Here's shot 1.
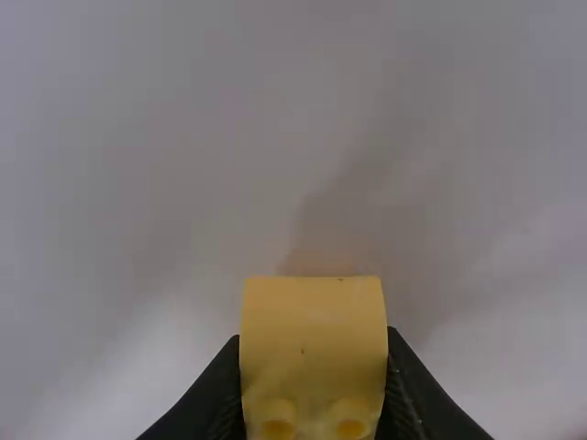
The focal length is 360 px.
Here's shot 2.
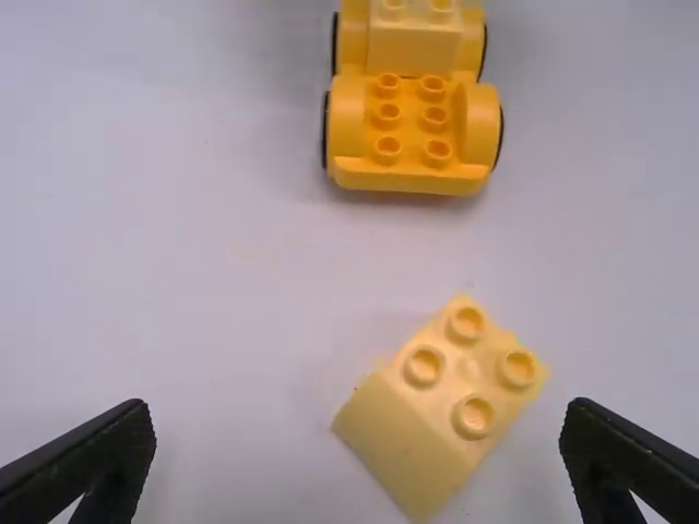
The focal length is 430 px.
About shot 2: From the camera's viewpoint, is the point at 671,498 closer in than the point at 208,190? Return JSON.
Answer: {"result": true}
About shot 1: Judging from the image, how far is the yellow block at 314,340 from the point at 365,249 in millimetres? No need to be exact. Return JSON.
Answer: {"result_mm": 30}
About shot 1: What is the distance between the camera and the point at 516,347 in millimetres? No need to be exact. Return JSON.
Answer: {"result_mm": 103}
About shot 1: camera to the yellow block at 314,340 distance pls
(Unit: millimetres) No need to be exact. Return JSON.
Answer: {"result_mm": 78}
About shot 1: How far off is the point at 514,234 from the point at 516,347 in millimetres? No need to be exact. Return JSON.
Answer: {"result_mm": 37}
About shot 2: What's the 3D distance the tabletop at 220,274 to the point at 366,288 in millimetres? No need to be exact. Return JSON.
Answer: {"result_mm": 48}
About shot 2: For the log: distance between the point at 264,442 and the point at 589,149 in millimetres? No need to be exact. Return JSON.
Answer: {"result_mm": 164}
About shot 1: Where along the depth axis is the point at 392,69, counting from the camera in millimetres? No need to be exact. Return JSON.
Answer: {"result_mm": 79}
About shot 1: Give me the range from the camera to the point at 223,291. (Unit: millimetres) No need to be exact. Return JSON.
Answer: {"result_mm": 109}
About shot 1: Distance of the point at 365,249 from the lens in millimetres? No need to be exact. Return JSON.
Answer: {"result_mm": 97}
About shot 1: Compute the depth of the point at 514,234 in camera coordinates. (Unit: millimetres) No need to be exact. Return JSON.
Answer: {"result_mm": 90}
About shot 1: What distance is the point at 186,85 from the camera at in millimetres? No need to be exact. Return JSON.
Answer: {"result_mm": 86}
